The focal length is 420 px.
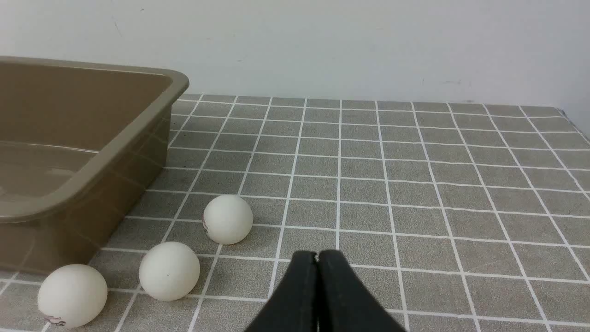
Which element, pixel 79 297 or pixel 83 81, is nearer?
pixel 79 297

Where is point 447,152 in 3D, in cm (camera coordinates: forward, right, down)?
(47.7, 16.4, -2.4)

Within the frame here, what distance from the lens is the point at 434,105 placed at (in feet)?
1.90

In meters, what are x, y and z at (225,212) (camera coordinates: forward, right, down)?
(0.330, -0.062, 0.031)

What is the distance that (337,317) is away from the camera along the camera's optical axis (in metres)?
0.08

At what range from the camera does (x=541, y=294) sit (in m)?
0.31

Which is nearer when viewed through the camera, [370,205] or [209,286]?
[209,286]

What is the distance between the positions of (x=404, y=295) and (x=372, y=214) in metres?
0.09

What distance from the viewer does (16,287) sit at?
0.31m

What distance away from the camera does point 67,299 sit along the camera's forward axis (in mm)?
264

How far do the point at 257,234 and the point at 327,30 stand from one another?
0.30 m

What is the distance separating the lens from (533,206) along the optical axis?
0.40 metres

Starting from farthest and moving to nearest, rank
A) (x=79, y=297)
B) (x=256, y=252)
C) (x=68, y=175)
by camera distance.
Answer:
(x=68, y=175) → (x=256, y=252) → (x=79, y=297)

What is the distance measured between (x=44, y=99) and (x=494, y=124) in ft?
1.72

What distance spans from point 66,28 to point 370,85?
0.41 m

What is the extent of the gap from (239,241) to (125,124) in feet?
0.64

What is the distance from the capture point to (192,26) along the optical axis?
540 millimetres

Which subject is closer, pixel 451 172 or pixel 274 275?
pixel 274 275

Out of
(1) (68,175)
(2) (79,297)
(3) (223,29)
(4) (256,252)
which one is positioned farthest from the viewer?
(3) (223,29)

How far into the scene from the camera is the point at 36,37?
55.5 cm

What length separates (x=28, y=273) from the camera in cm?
31.1

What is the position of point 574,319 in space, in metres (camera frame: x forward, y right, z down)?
(0.295, 0.191, 0.103)

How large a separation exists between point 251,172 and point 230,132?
0.09 metres
